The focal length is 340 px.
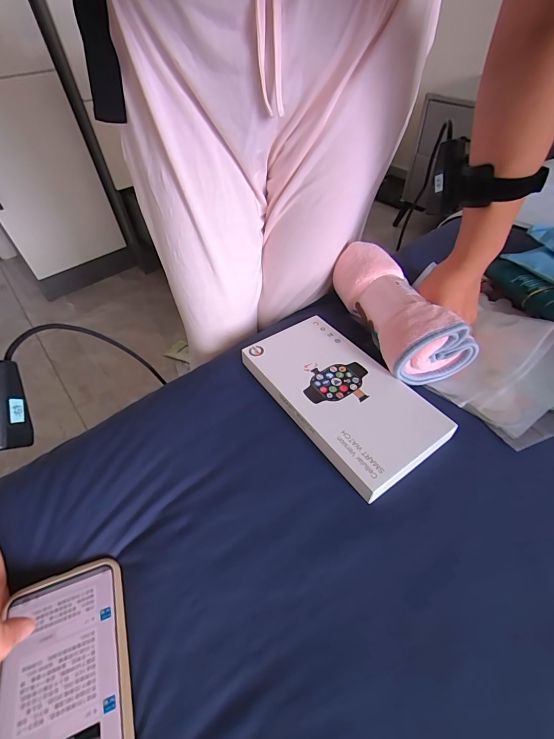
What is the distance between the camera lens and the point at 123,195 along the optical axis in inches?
41.28

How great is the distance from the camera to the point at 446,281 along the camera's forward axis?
384 mm

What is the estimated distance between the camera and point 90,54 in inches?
12.78

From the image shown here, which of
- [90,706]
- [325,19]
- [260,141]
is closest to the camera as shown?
[90,706]

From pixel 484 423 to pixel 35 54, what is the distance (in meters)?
1.191

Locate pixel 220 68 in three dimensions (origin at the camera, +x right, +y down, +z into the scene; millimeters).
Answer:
(-50, -268, 305)

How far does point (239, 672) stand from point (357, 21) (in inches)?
19.63

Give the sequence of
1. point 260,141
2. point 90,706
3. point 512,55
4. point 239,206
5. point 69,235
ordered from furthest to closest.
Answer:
point 69,235 > point 239,206 > point 260,141 > point 512,55 > point 90,706

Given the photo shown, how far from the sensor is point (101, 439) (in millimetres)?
352

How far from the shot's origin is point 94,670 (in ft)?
0.750

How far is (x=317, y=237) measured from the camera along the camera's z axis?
424 mm

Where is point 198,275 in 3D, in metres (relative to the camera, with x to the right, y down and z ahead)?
(-0.095, -0.113, 0.413)

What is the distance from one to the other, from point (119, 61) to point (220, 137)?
4.47 inches

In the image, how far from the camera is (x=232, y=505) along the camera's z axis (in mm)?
296

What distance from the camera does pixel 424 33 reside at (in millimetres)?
320

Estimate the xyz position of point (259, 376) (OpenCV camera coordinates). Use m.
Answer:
(-0.019, 0.008, 0.385)

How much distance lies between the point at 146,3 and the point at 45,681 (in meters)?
0.516

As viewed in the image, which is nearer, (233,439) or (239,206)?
(233,439)

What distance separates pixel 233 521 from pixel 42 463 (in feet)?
0.685

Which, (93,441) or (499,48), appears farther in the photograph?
(93,441)

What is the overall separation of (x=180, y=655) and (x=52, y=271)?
1.219 meters

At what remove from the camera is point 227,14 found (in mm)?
277

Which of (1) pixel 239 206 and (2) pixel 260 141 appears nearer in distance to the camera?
(2) pixel 260 141
